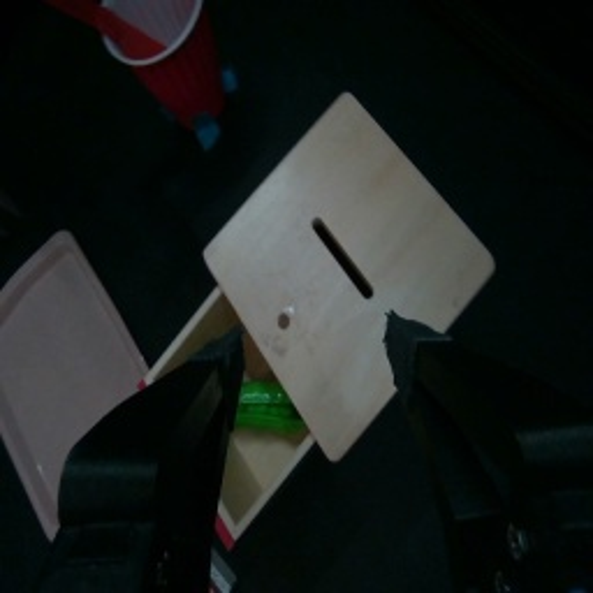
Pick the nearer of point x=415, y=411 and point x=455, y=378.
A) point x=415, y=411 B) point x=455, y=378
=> B
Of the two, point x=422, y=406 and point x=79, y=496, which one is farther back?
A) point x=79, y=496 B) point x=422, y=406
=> B
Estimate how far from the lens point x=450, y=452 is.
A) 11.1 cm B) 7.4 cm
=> A
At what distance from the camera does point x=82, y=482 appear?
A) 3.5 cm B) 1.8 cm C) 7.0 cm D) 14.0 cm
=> C
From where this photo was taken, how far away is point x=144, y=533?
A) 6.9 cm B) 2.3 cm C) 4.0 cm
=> A
